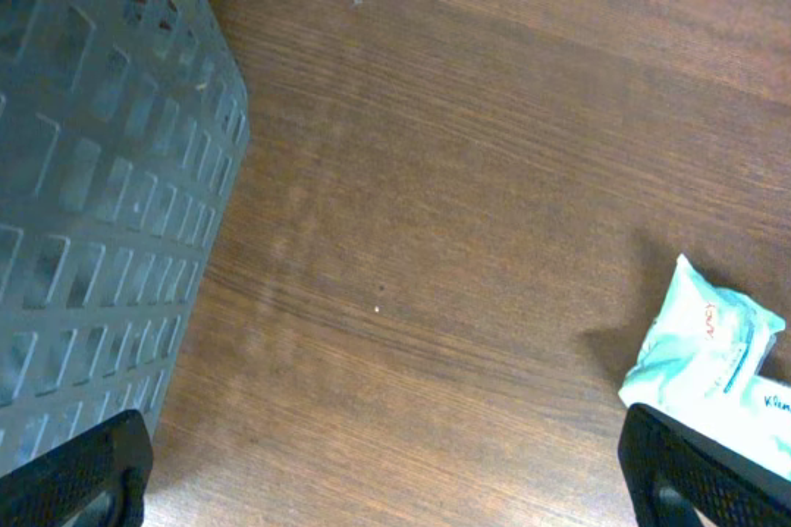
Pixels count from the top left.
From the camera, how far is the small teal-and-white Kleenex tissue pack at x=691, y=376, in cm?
Roughly 30.3cm

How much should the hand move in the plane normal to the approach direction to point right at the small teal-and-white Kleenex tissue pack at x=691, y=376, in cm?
19.4cm to the right and 12.5cm down

